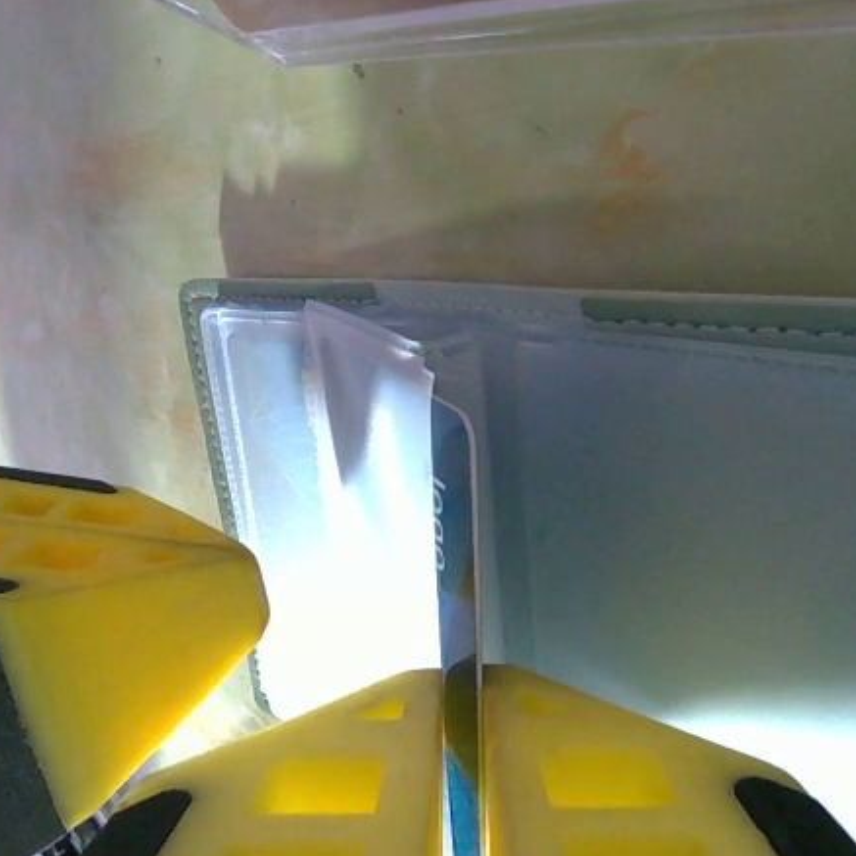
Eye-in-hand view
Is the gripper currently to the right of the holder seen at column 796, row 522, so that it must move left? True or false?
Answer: False.
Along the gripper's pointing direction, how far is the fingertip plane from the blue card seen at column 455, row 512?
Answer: 1.0 centimeters.
